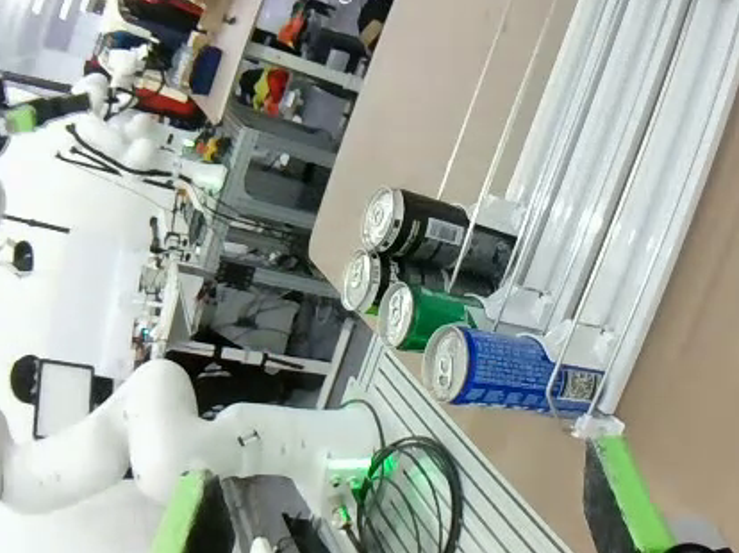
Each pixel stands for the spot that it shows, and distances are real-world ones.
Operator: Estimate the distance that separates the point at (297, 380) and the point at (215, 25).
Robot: 5.9 ft.
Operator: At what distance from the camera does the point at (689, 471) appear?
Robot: 1.3 ft.
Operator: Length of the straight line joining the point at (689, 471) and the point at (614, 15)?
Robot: 1.3 ft.
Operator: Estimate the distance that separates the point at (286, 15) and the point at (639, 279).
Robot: 14.4 ft.
